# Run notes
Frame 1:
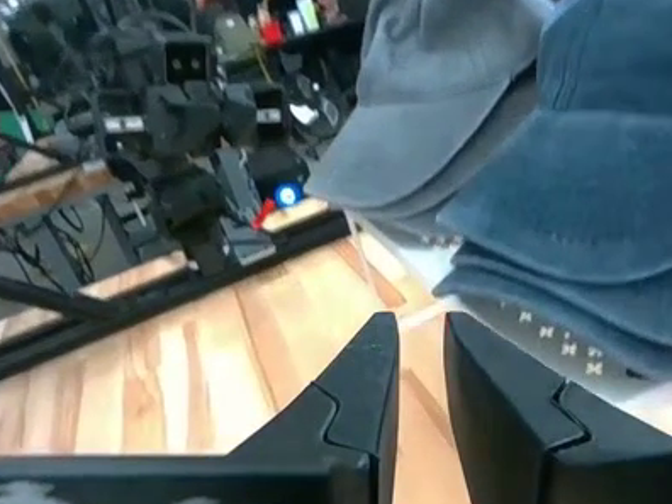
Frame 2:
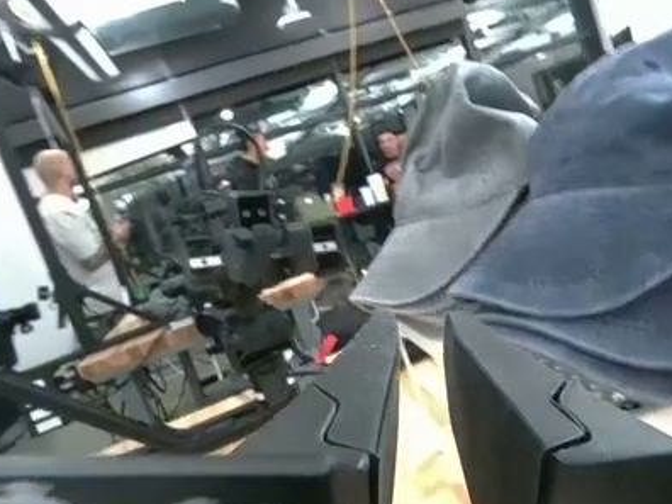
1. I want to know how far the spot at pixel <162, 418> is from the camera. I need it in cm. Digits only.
191.9
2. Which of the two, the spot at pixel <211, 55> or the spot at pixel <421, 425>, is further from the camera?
spot at pixel <211, 55>
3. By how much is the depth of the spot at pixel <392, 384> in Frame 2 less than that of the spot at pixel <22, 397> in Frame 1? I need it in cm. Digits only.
57.2
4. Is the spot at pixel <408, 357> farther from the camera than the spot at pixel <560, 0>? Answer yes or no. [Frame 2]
No
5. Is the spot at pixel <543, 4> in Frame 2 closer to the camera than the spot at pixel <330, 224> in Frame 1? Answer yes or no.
No
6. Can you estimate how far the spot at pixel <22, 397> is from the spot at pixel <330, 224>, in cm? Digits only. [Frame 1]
42.2
